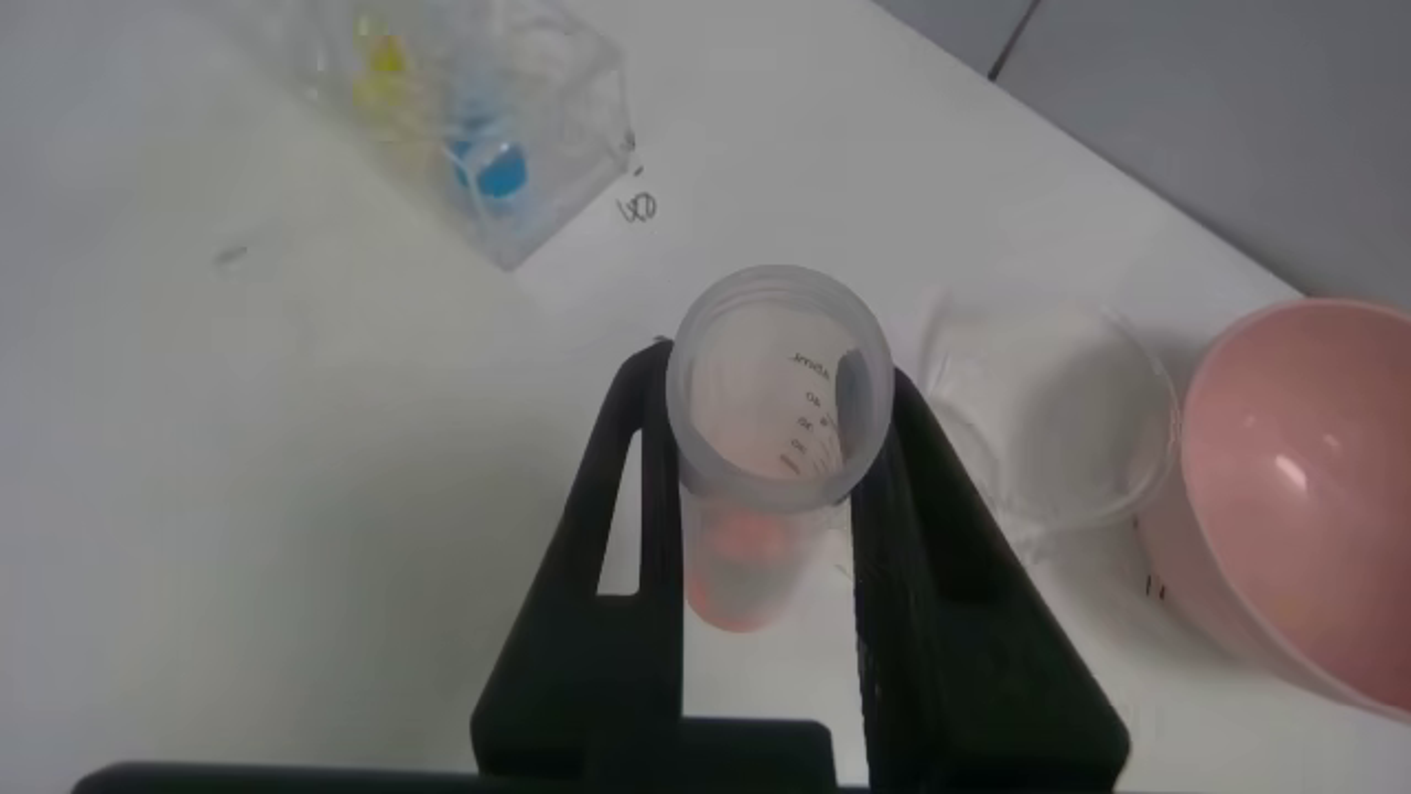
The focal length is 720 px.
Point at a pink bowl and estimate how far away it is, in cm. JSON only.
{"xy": [1282, 552], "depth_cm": 29.9}
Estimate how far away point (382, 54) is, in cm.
32.1
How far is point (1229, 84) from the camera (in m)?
0.312
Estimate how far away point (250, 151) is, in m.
0.345
